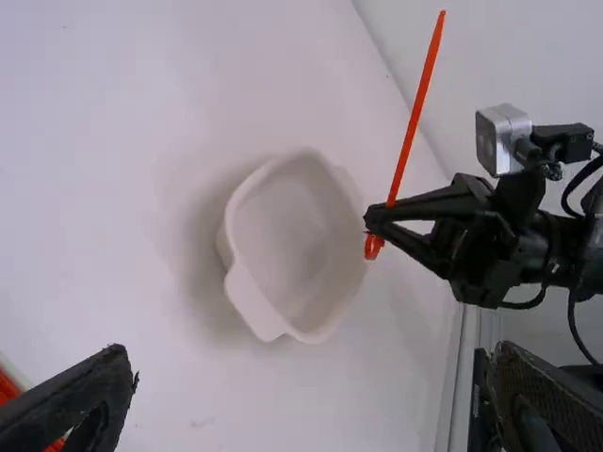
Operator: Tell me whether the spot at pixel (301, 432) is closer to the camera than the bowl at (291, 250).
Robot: Yes.
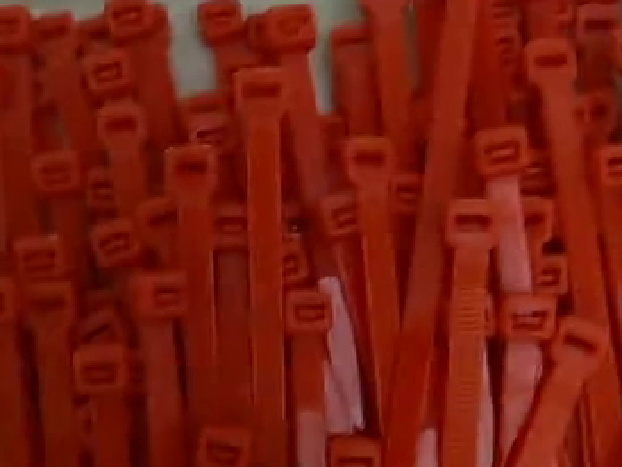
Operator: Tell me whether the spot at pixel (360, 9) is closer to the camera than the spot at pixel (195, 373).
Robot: No.
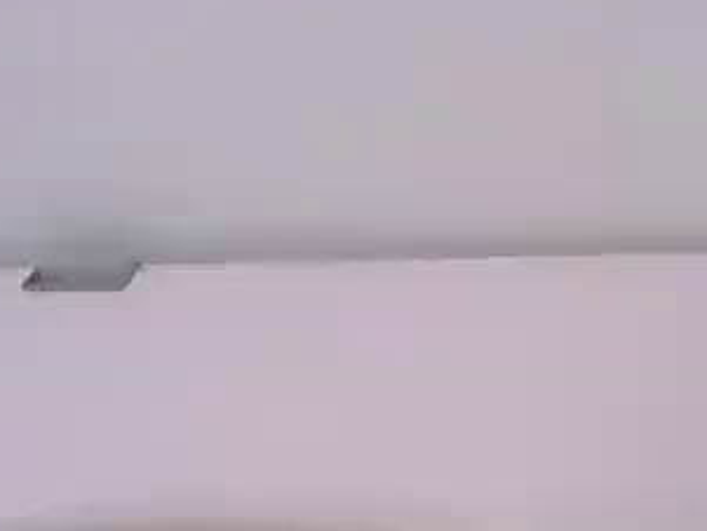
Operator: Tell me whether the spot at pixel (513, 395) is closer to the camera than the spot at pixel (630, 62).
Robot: Yes.
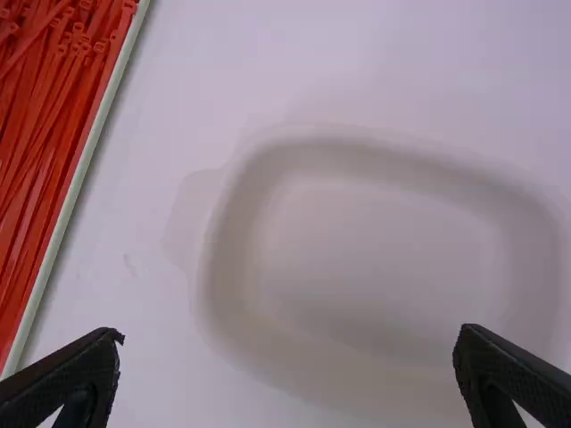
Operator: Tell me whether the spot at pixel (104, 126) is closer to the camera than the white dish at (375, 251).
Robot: No.
